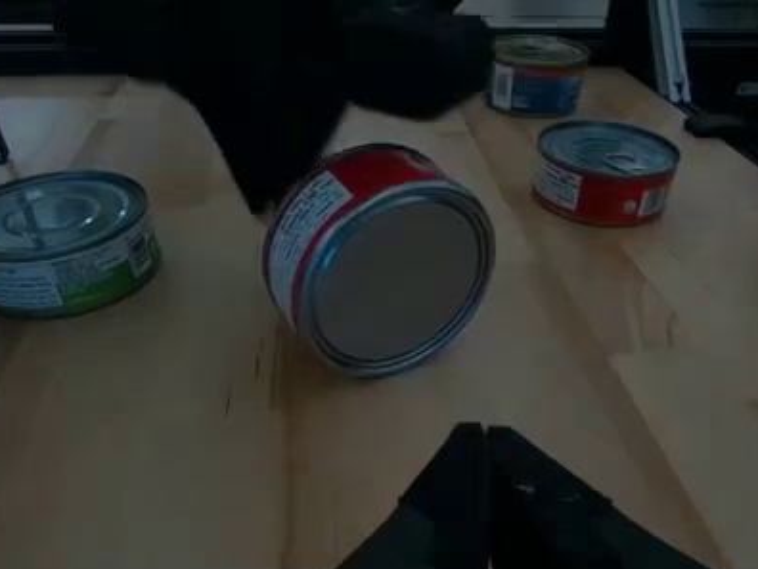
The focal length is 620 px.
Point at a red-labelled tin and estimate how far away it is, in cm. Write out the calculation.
Pixel: (607, 169)
Edge pixels: (539, 164), (670, 182)
Size in the image = √((670 - 539)² + (182 - 164)²) = 132 px
Real size ≈ 7.5 cm
Depth = focal length × real size / size in the image = 620 × 7.5 / 132 = 35.2 cm
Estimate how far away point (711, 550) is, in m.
0.198
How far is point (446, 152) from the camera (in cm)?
43.7
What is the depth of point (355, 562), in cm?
6.1
